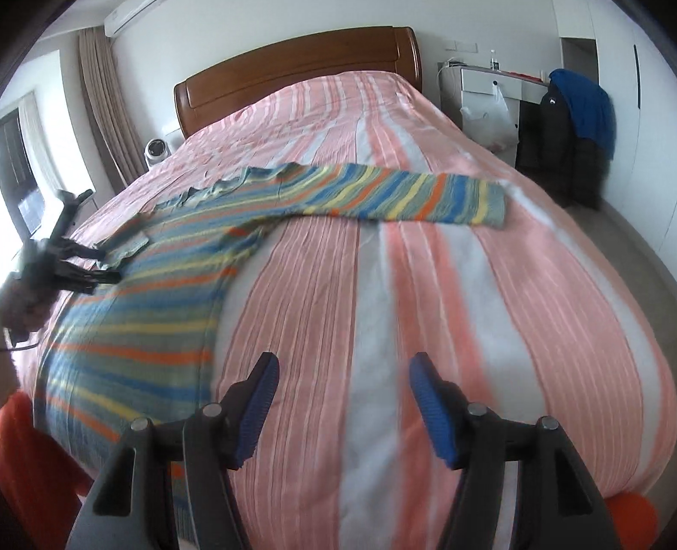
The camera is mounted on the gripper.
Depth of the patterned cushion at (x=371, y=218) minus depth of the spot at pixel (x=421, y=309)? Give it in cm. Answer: Not in frame
quick q: the pink striped bed at (x=382, y=274) farther from cam than the spot at pixel (x=283, y=232)? Reply YES or NO. Answer: NO
Which is closer: the spot at pixel (x=252, y=266), the spot at pixel (x=361, y=497)? Answer: The spot at pixel (x=361, y=497)
Where in the image do you see the striped sweater, and how far from the camera (in cm)? Answer: (x=137, y=304), 22 cm
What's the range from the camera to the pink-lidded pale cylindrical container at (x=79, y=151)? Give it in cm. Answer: Not in this picture
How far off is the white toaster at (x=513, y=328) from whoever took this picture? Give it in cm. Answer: White toaster not found
The spot at pixel (x=394, y=387) vs the spot at pixel (x=374, y=276), which is nearer the lens? Answer: The spot at pixel (x=394, y=387)
